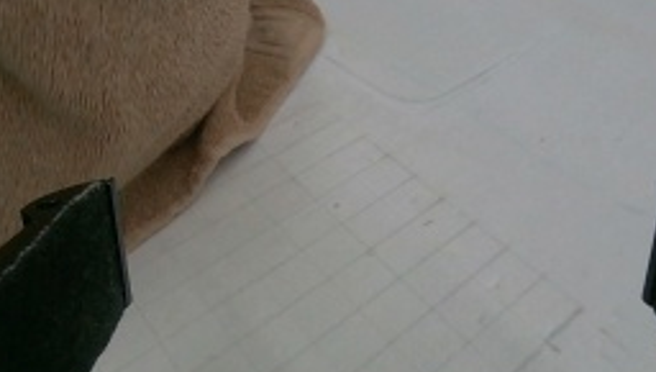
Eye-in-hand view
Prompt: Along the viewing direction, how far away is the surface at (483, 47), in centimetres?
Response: 35.1 centimetres.

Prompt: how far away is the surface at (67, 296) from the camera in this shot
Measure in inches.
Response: 3.0 inches.

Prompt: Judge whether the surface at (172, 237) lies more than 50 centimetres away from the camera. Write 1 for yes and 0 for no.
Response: 0

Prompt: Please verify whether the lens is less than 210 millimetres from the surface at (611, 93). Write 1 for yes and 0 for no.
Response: 0

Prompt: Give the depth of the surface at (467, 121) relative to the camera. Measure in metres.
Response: 0.306 metres.

